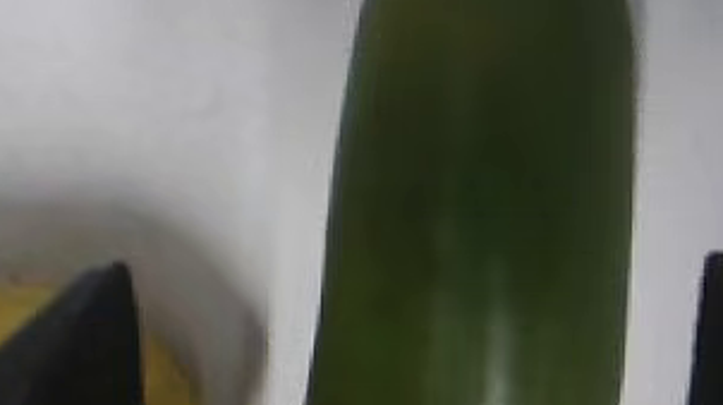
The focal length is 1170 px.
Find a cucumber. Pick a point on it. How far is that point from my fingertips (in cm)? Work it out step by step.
Where the fingertips would meet: at (413, 337), depth ≈ 12.1 cm
Cucumber: at (463, 384), depth ≈ 14.8 cm
Forward = object depth − fingertip depth = 14.8 − 12.1 = 2.7 cm
Right of the fingertips ≈ 0.6 cm
Down from the fingertips ≈ 1.2 cm
Straight-line distance = √(forward² + right² + down²) = √(2.7² + 0.6² + 1.2²) = 3.0 cm
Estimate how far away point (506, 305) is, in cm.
14.7
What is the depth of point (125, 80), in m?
0.19
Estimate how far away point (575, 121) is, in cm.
14.9
